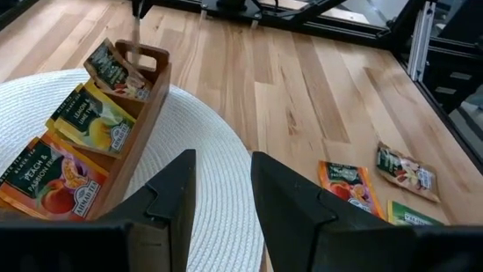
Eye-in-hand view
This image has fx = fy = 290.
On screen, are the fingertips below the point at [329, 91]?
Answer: Yes.
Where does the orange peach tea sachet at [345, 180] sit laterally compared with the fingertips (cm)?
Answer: 15.7 centimetres right, approximately.
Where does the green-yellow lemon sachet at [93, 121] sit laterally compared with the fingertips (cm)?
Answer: 11.8 centimetres left, approximately.
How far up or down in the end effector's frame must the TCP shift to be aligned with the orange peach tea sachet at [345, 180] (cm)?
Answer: Shift 13.0 centimetres down.
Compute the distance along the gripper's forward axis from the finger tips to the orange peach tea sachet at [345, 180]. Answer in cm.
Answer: The orange peach tea sachet at [345, 180]: 19.3 centimetres.
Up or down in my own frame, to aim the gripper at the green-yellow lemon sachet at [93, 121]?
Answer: Go down.
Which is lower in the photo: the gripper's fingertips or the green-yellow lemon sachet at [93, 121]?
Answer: In the photo, the gripper's fingertips appear lower than the green-yellow lemon sachet at [93, 121].
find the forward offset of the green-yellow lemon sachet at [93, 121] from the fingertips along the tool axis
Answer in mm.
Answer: 161 millimetres.
